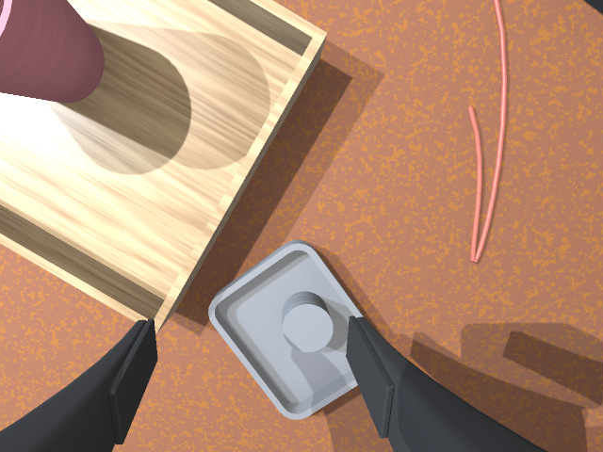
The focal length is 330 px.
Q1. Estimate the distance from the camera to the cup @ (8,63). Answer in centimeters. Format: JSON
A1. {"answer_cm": 12.6}

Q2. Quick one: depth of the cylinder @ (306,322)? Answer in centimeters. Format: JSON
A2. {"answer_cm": 19.9}

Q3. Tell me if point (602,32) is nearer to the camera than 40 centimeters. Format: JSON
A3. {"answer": true}

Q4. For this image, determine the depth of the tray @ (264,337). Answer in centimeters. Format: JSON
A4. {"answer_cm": 22.3}

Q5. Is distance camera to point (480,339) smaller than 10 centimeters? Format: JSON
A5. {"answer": false}

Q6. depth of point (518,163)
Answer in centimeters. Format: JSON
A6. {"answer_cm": 22.3}

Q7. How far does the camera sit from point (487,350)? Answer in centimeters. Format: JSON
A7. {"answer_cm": 23.7}

